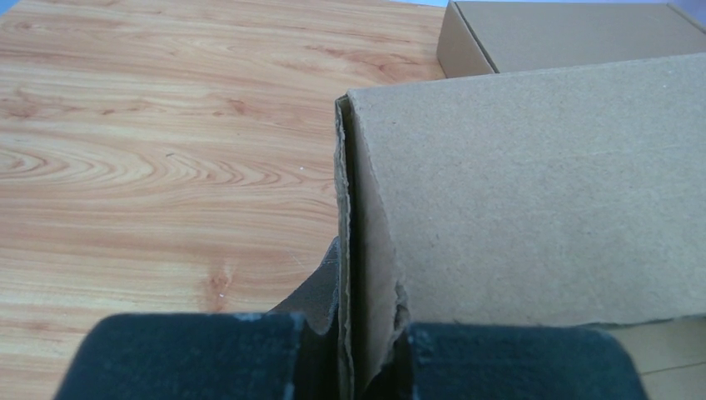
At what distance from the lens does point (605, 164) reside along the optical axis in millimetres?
95

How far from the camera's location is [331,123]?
33.5 centimetres

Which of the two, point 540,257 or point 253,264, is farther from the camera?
point 253,264

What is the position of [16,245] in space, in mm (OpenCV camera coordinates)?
(-234, 29, 243)

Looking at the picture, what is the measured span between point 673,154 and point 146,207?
299mm

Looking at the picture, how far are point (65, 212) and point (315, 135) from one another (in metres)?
0.198

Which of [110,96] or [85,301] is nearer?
[85,301]

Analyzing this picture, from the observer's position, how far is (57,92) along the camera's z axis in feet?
1.082

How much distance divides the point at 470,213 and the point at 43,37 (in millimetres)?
492

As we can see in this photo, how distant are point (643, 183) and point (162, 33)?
46.0 cm

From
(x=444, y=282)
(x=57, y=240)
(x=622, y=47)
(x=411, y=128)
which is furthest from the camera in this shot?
(x=622, y=47)

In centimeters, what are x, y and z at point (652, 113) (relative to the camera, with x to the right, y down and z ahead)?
(8.6, -2.6, 10.4)

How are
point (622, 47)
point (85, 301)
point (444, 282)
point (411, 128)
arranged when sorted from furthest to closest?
point (622, 47) > point (85, 301) > point (411, 128) > point (444, 282)

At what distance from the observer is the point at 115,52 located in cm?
37.0

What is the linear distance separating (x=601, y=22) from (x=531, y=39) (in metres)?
0.094

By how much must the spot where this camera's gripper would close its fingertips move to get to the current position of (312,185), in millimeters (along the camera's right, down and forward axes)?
(-36, -32, 142)

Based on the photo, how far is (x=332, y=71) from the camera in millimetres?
380

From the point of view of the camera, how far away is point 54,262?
0.781 feet

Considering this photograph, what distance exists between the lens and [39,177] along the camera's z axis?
0.904ft

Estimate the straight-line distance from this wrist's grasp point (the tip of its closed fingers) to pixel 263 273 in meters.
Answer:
0.119

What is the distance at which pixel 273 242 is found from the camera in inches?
10.24

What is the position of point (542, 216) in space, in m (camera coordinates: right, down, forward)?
(0.044, 0.003, 0.087)

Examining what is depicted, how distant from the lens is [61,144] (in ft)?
0.968

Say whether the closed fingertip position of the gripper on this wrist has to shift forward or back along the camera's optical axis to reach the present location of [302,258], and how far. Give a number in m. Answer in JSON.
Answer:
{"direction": "forward", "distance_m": 0.105}

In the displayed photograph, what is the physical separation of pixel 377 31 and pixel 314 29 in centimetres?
7.6

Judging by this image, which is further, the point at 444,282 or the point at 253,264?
the point at 253,264

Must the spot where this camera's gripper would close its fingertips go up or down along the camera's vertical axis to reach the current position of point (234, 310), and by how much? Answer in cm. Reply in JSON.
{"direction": "down", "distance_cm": 5.1}
